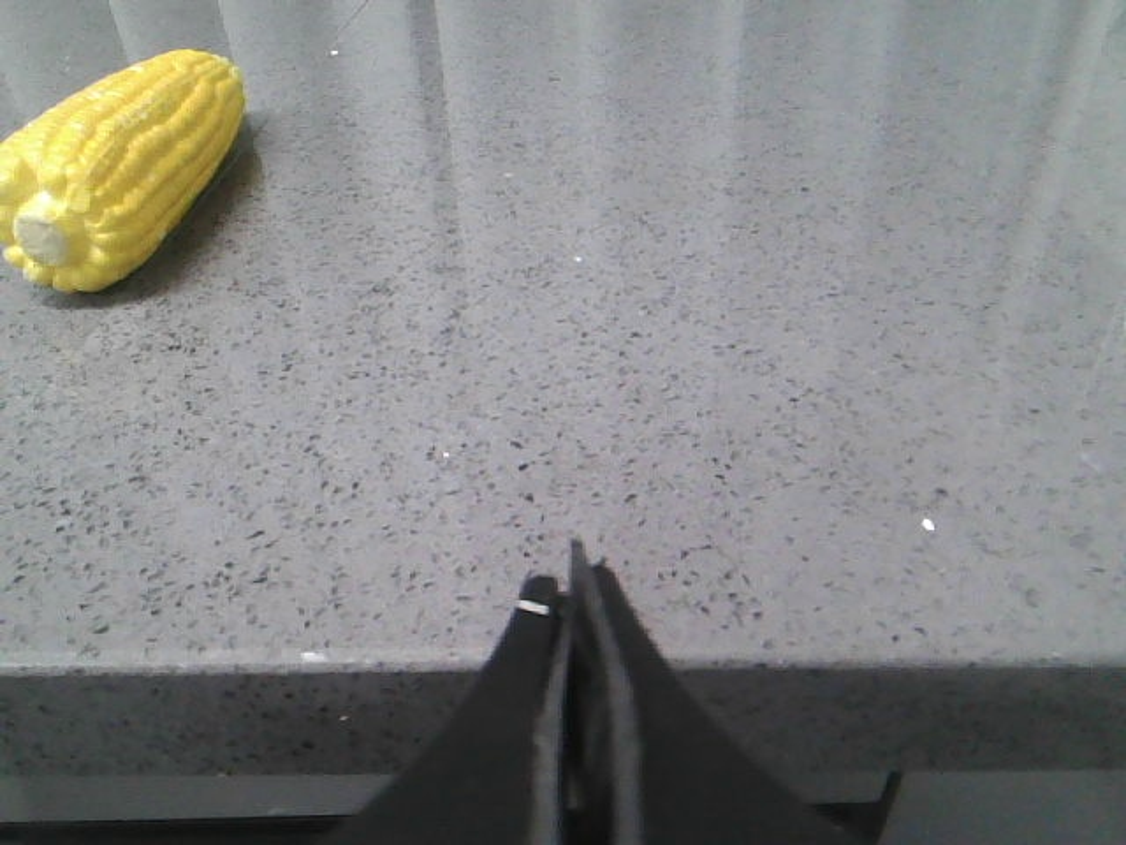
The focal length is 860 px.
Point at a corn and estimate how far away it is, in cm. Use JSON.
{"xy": [99, 176], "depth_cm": 26.4}
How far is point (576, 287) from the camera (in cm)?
27.9
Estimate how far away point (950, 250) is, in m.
0.292
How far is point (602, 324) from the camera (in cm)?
26.1
